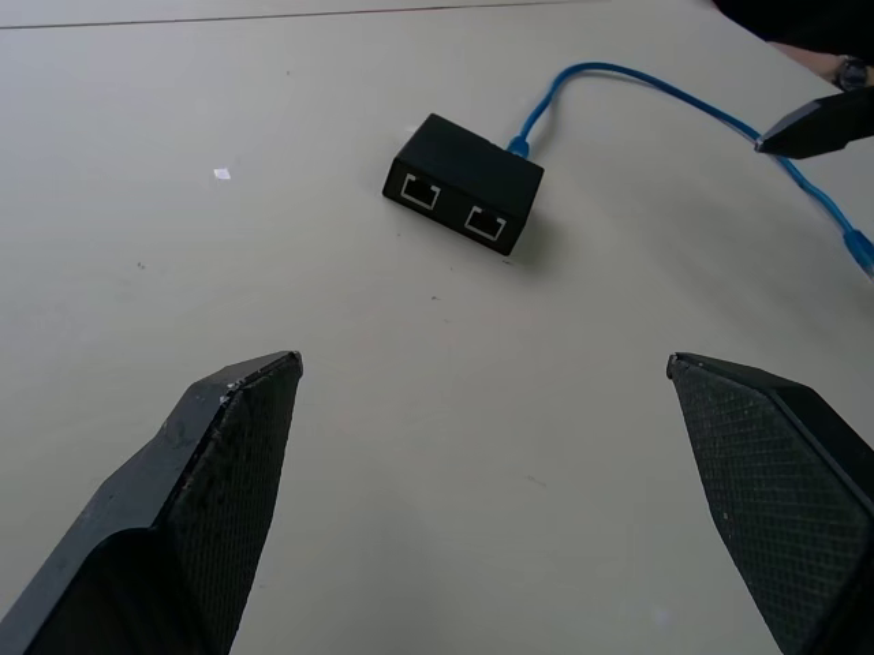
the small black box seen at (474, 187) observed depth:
21 cm.
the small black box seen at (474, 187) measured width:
6 cm.
